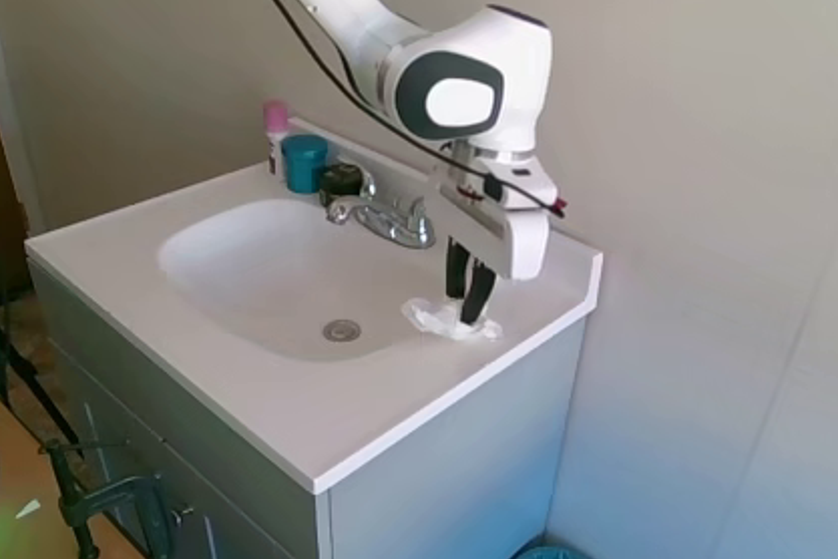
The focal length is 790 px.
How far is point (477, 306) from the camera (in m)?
0.905
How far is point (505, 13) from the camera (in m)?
0.747
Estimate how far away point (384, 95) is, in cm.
75.5
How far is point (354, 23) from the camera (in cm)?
78.8
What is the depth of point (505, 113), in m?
0.782
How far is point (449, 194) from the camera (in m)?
0.906
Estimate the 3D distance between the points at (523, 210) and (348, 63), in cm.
23.6
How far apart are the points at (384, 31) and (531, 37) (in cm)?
14.8
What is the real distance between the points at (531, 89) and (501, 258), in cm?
17.0
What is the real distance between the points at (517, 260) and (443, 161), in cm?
17.6
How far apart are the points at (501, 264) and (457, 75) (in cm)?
20.0
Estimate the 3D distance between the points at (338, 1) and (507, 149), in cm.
22.0
